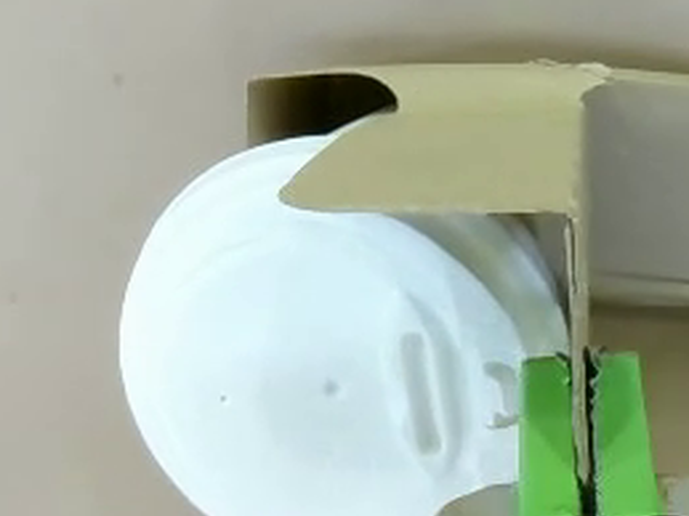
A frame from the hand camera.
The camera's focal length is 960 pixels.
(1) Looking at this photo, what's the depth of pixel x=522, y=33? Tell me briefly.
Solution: I'd say 330 mm.
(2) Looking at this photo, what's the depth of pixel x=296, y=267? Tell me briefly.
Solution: I'd say 180 mm.
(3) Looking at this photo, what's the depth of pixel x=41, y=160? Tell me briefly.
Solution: I'd say 383 mm.
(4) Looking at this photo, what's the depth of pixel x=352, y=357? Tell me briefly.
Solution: I'd say 181 mm.
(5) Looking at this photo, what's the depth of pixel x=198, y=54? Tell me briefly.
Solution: I'd say 358 mm.
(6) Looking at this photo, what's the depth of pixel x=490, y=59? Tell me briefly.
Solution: I'd say 334 mm.
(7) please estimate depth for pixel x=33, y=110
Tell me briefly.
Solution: That's 379 mm.
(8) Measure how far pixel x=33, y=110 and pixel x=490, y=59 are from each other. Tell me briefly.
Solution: ~186 mm
